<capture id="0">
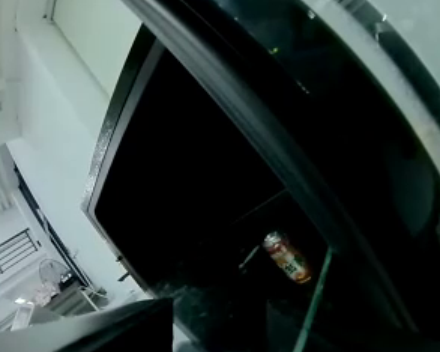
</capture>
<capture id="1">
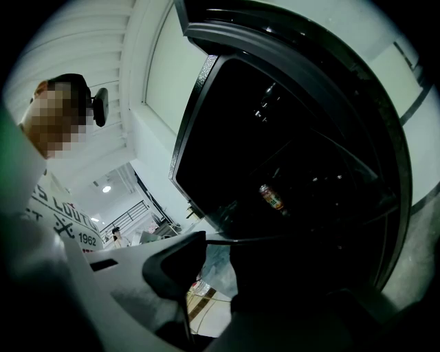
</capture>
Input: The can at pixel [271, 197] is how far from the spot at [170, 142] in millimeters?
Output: Just about 1030 millimeters.
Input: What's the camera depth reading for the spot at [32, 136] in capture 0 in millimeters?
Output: 1507 millimeters.
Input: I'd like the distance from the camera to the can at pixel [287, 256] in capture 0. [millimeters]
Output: Looks like 394 millimeters.
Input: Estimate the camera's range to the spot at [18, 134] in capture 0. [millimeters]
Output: The spot at [18, 134] in capture 0 sits about 1696 millimeters away.
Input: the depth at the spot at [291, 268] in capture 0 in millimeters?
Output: Roughly 395 millimeters.
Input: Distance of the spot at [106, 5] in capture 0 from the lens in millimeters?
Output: It's 838 millimeters away.
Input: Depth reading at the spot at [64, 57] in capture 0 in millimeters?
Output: That's 1037 millimeters.
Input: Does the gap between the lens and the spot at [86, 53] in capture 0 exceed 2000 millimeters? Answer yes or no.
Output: no
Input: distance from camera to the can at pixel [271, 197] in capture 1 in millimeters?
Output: Approximately 360 millimeters.
